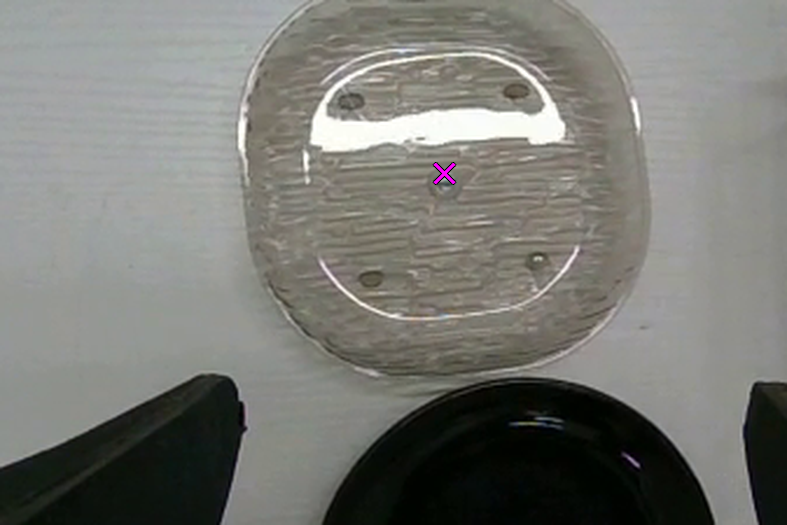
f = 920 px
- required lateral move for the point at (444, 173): left
